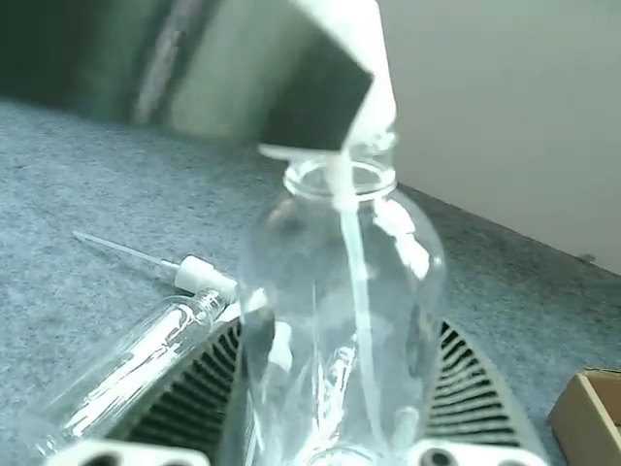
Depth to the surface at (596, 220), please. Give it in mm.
412 mm
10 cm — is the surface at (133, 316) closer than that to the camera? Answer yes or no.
No
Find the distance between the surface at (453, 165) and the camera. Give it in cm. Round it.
47 cm
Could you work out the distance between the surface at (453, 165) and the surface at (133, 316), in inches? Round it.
14 in
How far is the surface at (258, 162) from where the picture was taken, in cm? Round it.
49 cm
